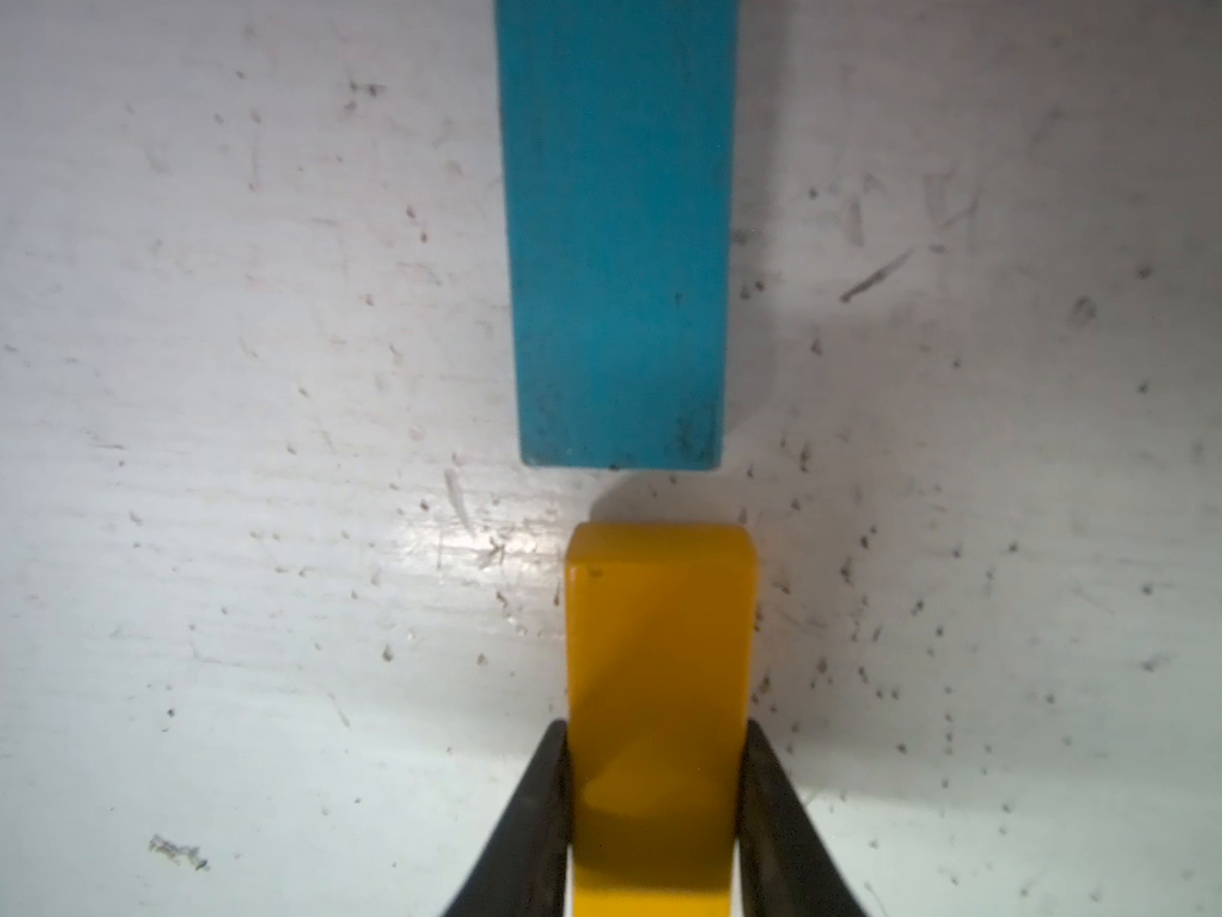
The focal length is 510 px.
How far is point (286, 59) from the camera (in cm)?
7.7
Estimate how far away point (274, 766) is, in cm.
11.2
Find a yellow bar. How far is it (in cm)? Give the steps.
Position in the image: (659, 584)
Endpoints: (570, 719), (745, 719)
Size in the image = 745 - 570 = 175 px
True size: about 2.8 cm
Distance = focal length * true size / size in the image = 510 * 2.8 / 175 = 8.2 cm
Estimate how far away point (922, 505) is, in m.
0.087
